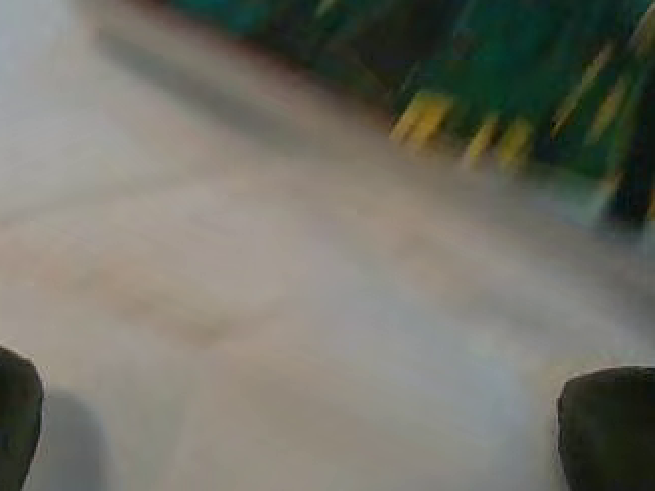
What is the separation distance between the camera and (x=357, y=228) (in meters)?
0.13

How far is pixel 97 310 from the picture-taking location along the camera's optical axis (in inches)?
4.94

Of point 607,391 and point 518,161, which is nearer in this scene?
point 607,391

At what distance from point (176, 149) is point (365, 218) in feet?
0.11

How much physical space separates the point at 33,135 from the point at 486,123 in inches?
2.98

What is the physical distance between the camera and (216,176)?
0.436 ft

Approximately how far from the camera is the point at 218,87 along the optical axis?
14.2 centimetres

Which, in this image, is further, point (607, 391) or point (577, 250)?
point (577, 250)

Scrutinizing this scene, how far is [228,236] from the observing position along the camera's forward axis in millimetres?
129

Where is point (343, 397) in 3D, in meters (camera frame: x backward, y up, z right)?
(-0.114, -0.021, 0.002)

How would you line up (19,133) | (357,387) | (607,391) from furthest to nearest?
(19,133) > (357,387) > (607,391)

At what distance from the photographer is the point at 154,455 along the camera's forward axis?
11.2 cm

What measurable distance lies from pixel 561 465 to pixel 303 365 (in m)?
0.04

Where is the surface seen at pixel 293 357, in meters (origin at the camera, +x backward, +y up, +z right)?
(-0.118, -0.016, -0.005)

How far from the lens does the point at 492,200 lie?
0.12 meters

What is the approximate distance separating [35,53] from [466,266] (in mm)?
88

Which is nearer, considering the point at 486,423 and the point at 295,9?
the point at 486,423

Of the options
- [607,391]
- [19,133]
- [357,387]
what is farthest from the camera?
[19,133]

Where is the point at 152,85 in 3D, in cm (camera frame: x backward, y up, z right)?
(-14.3, 2.7, -3.0)

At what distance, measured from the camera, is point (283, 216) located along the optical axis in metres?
0.13

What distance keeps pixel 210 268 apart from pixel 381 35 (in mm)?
45

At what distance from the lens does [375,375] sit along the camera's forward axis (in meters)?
0.12
